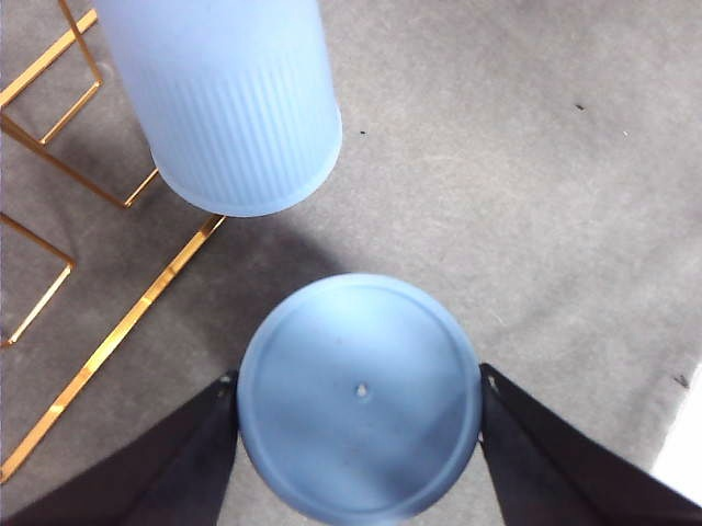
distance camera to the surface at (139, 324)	23.6 cm.
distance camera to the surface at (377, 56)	28.6 cm.
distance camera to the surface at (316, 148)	19.8 cm.
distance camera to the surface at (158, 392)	22.9 cm.
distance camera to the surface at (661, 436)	24.7 cm.
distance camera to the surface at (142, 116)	17.1 cm.
